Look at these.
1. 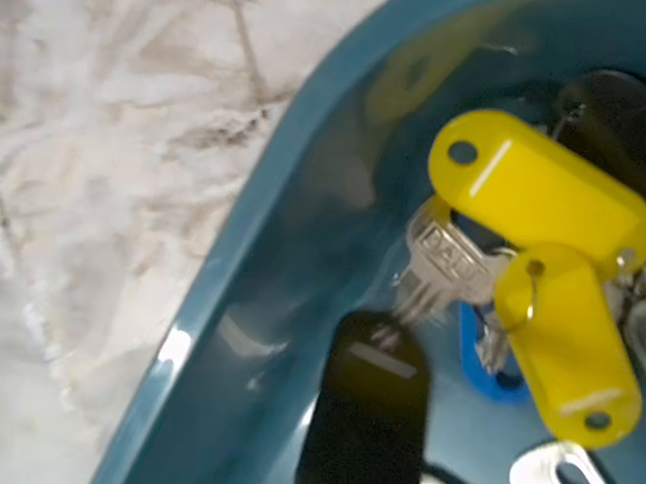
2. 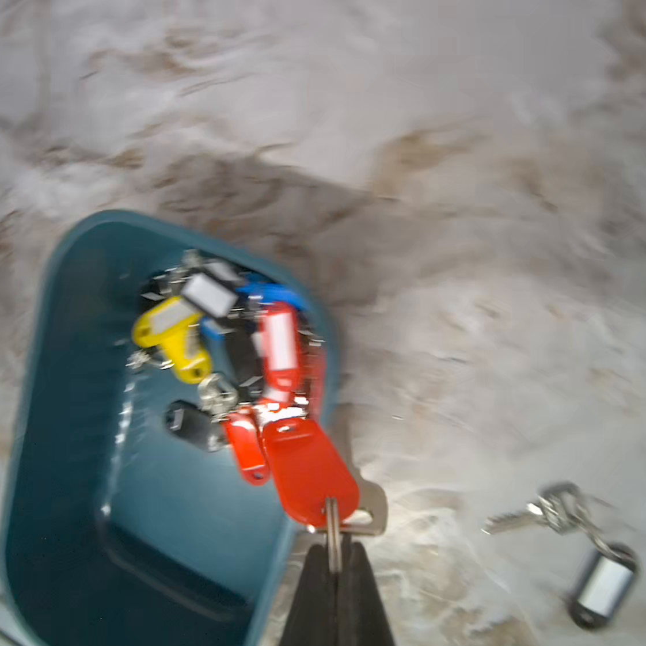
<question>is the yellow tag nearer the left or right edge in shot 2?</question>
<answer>left</answer>
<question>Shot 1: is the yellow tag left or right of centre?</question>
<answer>right</answer>
